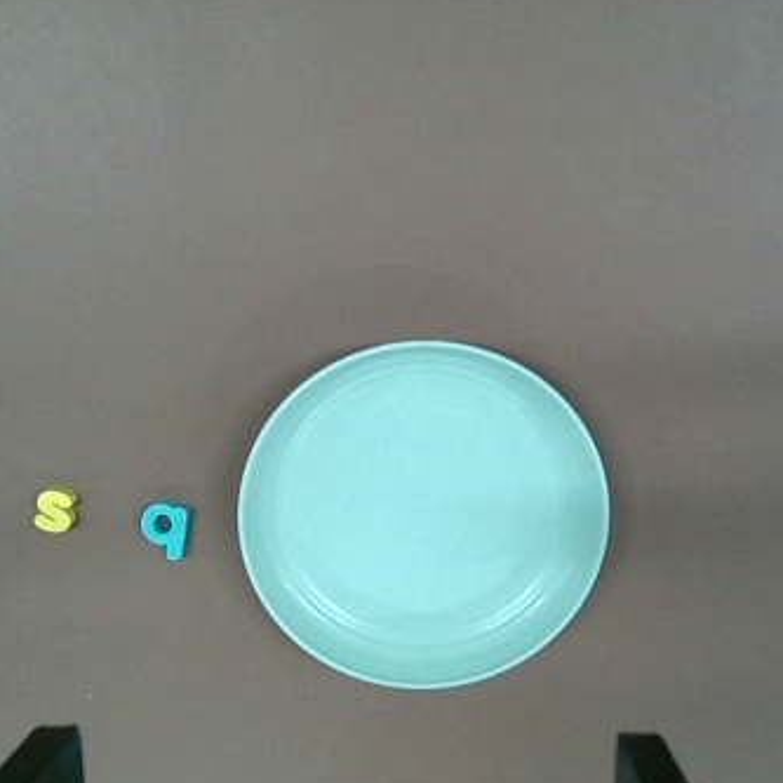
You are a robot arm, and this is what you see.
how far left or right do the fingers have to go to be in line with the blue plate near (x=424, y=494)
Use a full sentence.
The horizontal offset in the image from the tool tip to the blue plate is 0.018 m right.
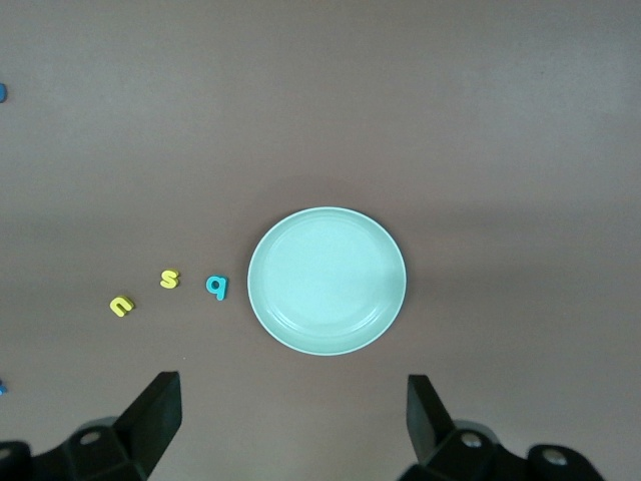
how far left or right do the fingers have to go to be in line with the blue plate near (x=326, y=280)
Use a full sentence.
The horizontal offset in the image from the tool tip to the blue plate near (x=326, y=280) is 0.018 m right.
